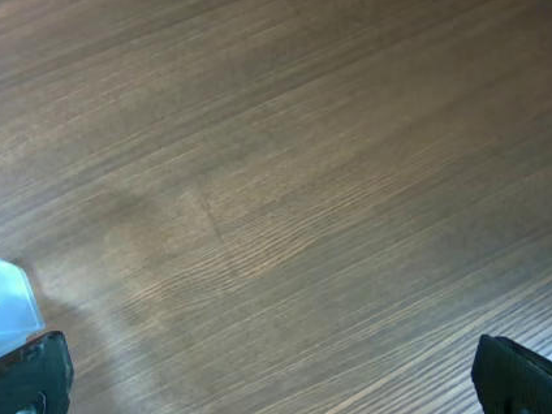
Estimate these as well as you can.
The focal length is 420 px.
If you stretched a string from the spot at pixel x=393, y=341 straight to the spot at pixel x=21, y=289, how long would it be? Use a full sentence.
The Euclidean distance from the spot at pixel x=393, y=341 to the spot at pixel x=21, y=289 measures 0.311m.
I need the actual distance from the spot at pixel x=516, y=242 to the spot at pixel x=139, y=319, not the on-screen one. Use a full sentence.
From the spot at pixel x=516, y=242 to the spot at pixel x=139, y=319 it is 0.325m.
Give me the range from the camera to the spot at pixel x=63, y=289. Use a full sentence.
The depth of the spot at pixel x=63, y=289 is 0.368m.
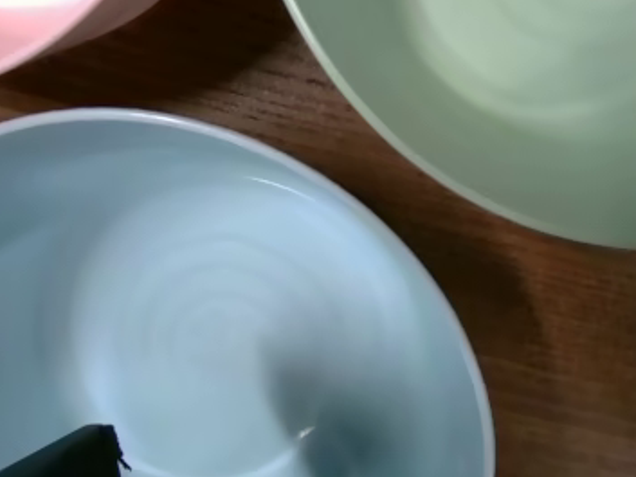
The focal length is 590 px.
If you stretched a string from the pale blue bowl located at x=132, y=357 straight to the spot at pixel x=262, y=130, how long would it be? Use a full sentence.
The Euclidean distance from the pale blue bowl located at x=132, y=357 to the spot at pixel x=262, y=130 measures 0.068m.
I need the actual distance from the spot at pixel x=164, y=135 to the spot at pixel x=608, y=78, not the on-screen one. Use a full sentence.
From the spot at pixel x=164, y=135 to the spot at pixel x=608, y=78 it is 0.089m.
Give me the range from the camera to the pale blue bowl located at x=132, y=357. Use a full sentence.
The depth of the pale blue bowl located at x=132, y=357 is 0.157m.
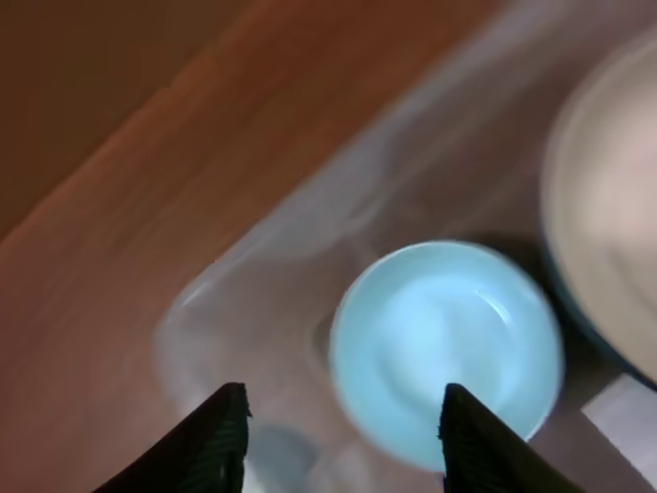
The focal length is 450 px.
If you stretched a string from the blue bowl located at x=445, y=348 straight to the spot at pixel x=320, y=226, how long would it be? Use a full sentence.
The Euclidean distance from the blue bowl located at x=445, y=348 to the spot at pixel x=320, y=226 measures 0.128m.
I need the actual distance from the spot at pixel x=520, y=344 to the spot at pixel x=78, y=51, not the on-screen one. Use a full sentence.
From the spot at pixel x=520, y=344 to the spot at pixel x=78, y=51 it is 0.374m.
Give me the range from the camera to the spot at pixel x=145, y=393. Use a full sentence.
The depth of the spot at pixel x=145, y=393 is 0.350m.
